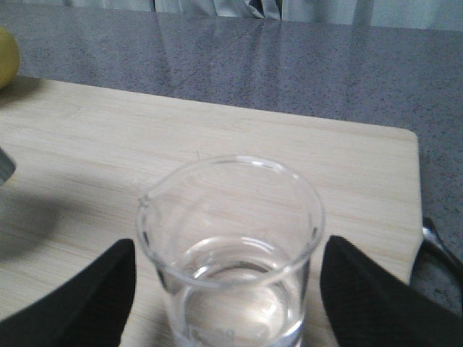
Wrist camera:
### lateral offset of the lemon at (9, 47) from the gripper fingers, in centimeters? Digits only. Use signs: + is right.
-18.2

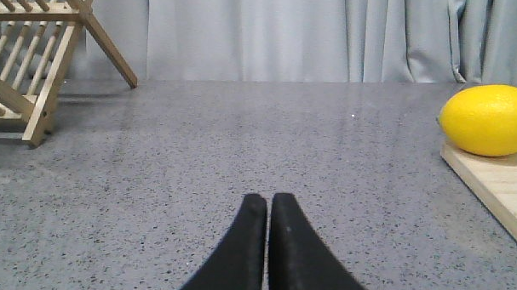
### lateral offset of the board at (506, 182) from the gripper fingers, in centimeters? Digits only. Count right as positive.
19.7

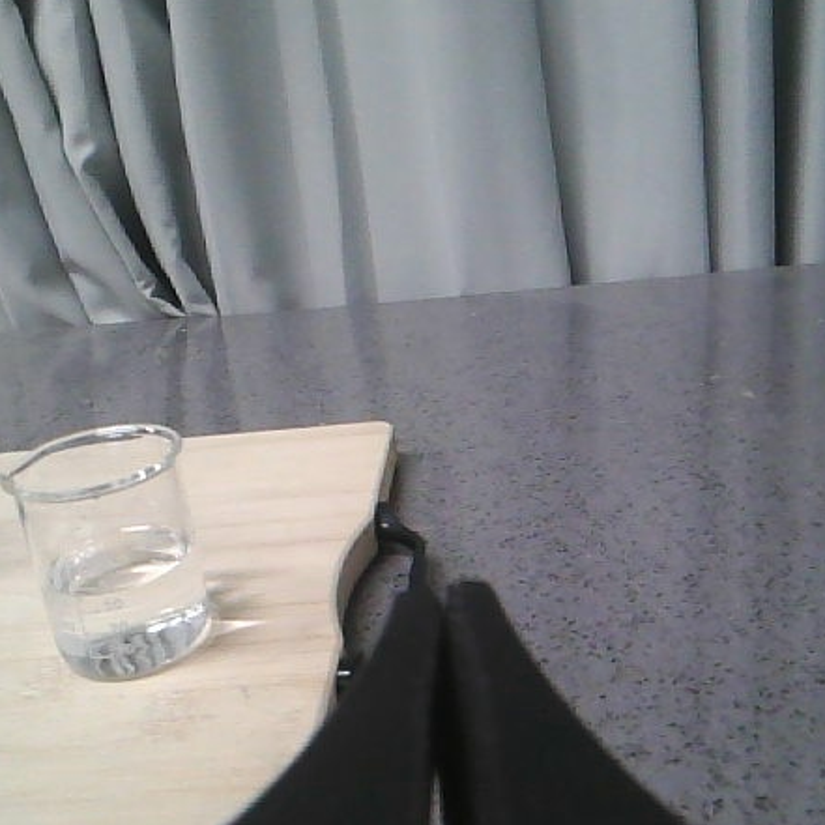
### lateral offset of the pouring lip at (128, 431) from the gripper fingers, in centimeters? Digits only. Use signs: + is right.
-9.8

